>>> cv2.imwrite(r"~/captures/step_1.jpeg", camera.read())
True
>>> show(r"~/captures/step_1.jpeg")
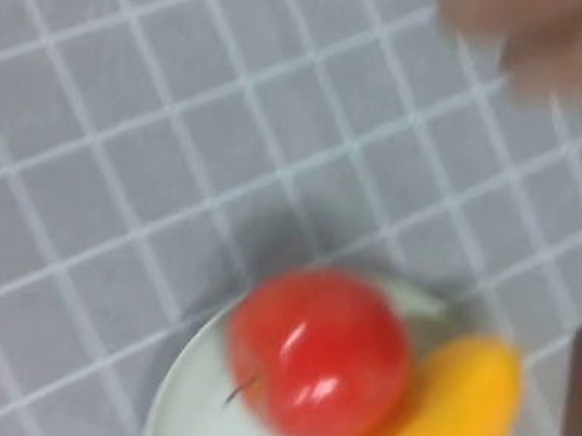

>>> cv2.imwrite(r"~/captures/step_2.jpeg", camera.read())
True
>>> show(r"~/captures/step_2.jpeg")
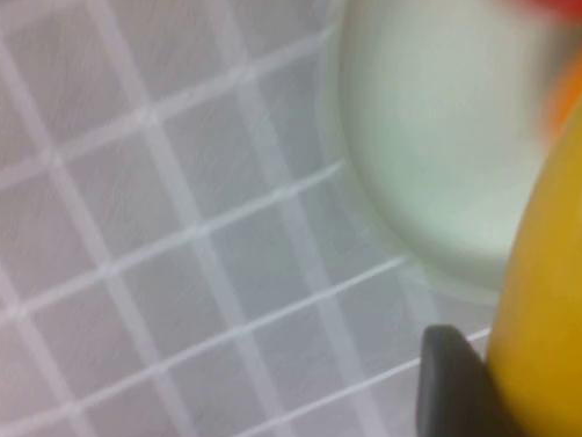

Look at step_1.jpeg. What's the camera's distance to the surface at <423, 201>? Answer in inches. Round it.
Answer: about 19 inches
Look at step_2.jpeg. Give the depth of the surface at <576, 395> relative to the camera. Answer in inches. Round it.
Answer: about 3 inches
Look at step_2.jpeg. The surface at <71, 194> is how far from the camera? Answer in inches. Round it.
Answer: about 12 inches
